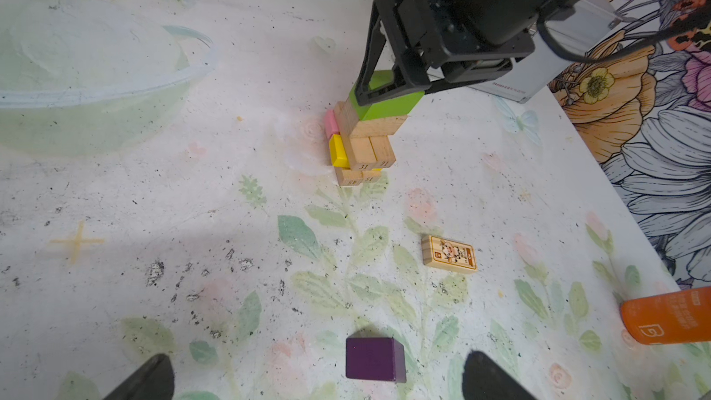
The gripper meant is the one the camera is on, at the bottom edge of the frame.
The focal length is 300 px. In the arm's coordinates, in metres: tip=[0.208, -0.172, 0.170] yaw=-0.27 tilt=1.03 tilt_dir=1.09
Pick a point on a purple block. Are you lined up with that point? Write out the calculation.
Purple block: pixel (373, 354)
Spot straight below the gripper: (246, 384)
Error right in the image ≈ 0.099 m
Error up in the image ≈ 0.019 m
Image right, in the arm's axes = (cos(yaw), sin(yaw)) = (cos(-0.27), sin(-0.27)) = (0.964, -0.267)
Image up, in the arm's axes = (-sin(yaw), cos(yaw)) = (0.267, 0.964)
Move = error right × image right + error up × image up = 0.099 × (0.964, -0.267) + 0.019 × (0.267, 0.964) = (0.101, -0.008) m
New position = tip + move = (0.208, -0.172) + (0.101, -0.008) = (0.309, -0.180) m
Distance to move = √(0.101² + (-0.008)²) = 0.101 m
Lined up (within 0.02 m)? 0.101 ≥ 0.02, so no
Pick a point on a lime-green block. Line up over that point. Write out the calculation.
Lime-green block: pixel (394, 110)
Spot straight below the gripper: (246, 384)
Error right in the image ≈ 0.103 m
Error up in the image ≈ 0.212 m
Image right, in the arm's axes = (cos(yaw), sin(yaw)) = (cos(-0.27), sin(-0.27)) = (0.964, -0.267)
Image up, in the arm's axes = (-sin(yaw), cos(yaw)) = (0.267, 0.964)
Move = error right × image right + error up × image up = 0.103 × (0.964, -0.267) + 0.212 × (0.267, 0.964) = (0.156, 0.177) m
New position = tip + move = (0.208, -0.172) + (0.156, 0.177) = (0.364, 0.005) m
Distance to move = √(0.156² + 0.177²) = 0.236 m
Lined up before the move (within 0.02 m)? 0.236 ≥ 0.02, so no
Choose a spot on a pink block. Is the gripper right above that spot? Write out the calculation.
Pink block: pixel (332, 128)
Spot straight below the gripper: (246, 384)
Error right in the image ≈ 0.060 m
Error up in the image ≈ 0.224 m
Image right, in the arm's axes = (cos(yaw), sin(yaw)) = (cos(-0.27), sin(-0.27)) = (0.964, -0.267)
Image up, in the arm's axes = (-sin(yaw), cos(yaw)) = (0.267, 0.964)
Move = error right × image right + error up × image up = 0.060 × (0.964, -0.267) + 0.224 × (0.267, 0.964) = (0.118, 0.200) m
New position = tip + move = (0.208, -0.172) + (0.118, 0.200) = (0.326, 0.028) m
Distance to move = √(0.118² + 0.200²) = 0.232 m
Lined up (within 0.02 m)? 0.232 ≥ 0.02, so no
